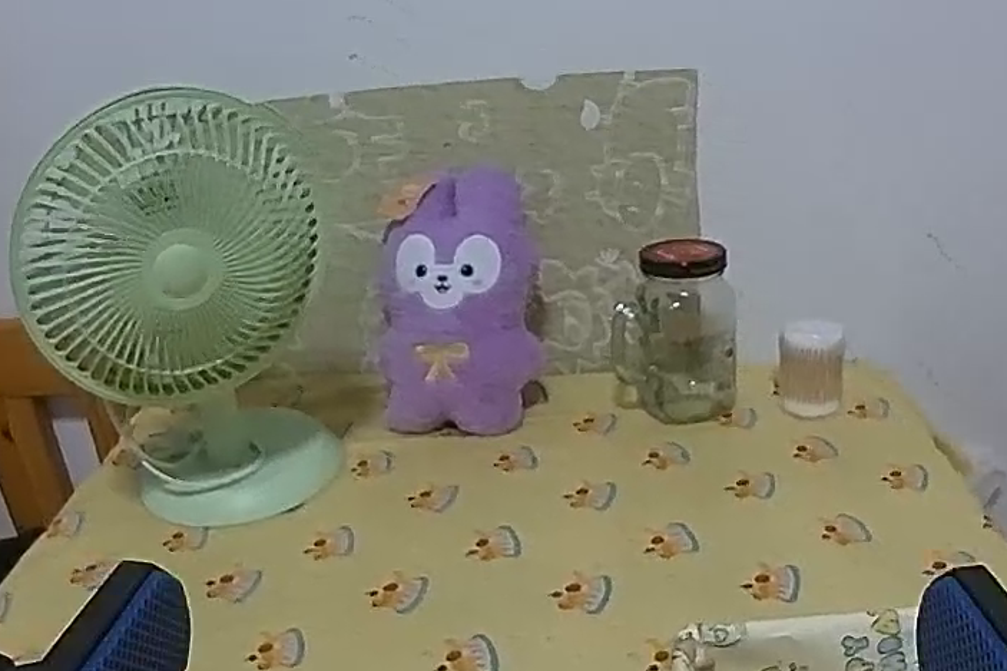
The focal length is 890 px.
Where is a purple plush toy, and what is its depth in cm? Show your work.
Pixel: (457, 261)
Edges: (461, 171), (461, 429)
Size in the image = 429 − 171 = 258 px
Actual size ≈ 22.3 cm
Depth = focal length × actual size ÷ size in the image = 890 × 22.3 ÷ 258 = 76.9 cm
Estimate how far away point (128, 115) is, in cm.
49.1
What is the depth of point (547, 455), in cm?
70.1
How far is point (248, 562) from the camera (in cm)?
58.1
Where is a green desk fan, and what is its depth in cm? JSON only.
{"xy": [164, 243], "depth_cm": 51.5}
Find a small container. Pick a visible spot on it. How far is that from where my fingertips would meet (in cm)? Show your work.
Where the fingertips would meet: at (557, 564), depth ≈ 12.9 cm
Small container: at (681, 326), depth ≈ 71.5 cm
Ahead = object depth − fingertip depth = 71.5 − 12.9 = 58.6 cm
Right of the fingertips ≈ 10.5 cm
Down from the fingertips ≈ -3.2 cm
Straight-line distance = √(ahead² + right² + down²) = √(58.6² + 10.5² + (-3.2)²) = 59.6 cm
